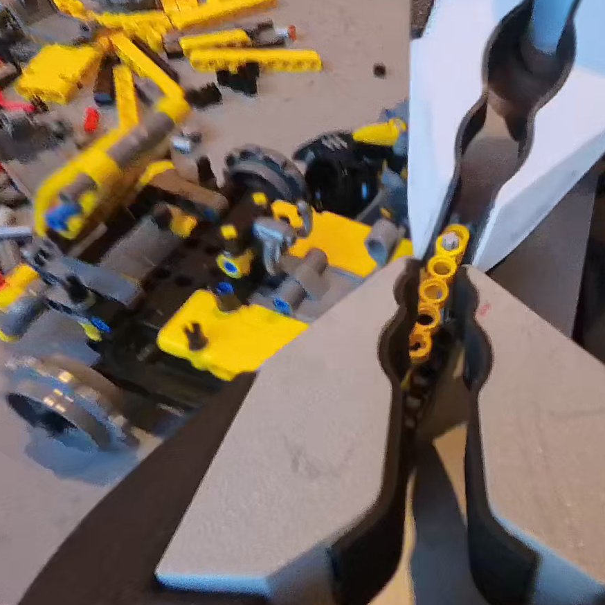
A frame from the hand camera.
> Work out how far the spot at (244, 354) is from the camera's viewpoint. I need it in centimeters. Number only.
17.2
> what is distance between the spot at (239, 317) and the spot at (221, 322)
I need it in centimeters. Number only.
0.5
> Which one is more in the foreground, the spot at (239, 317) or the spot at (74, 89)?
spot at (239, 317)
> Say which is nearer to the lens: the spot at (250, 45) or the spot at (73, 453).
spot at (73, 453)
